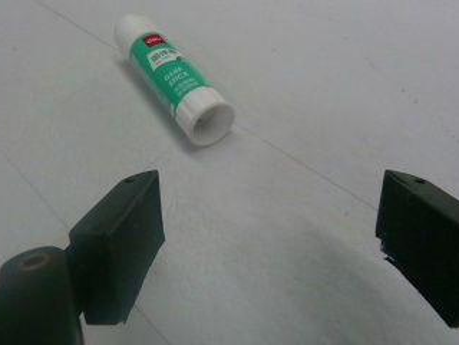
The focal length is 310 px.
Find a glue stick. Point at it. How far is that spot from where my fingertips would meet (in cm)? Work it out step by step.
Where the fingertips would meet: at (266, 190), depth ≈ 11.2 cm
Glue stick: at (201, 111), depth ≈ 14.2 cm
Forward = object depth - fingertip depth = 14.2 - 11.2 = 3.0 cm
Right of the fingertips ≈ -2.7 cm
Down from the fingertips ≈ -3.4 cm
Distance = √(forward² + right² + down²) = √(3.0² + (-2.7)² + (-3.4)²) = 5.3 cm
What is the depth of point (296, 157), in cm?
15.4
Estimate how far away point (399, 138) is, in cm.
15.6
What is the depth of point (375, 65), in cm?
18.6
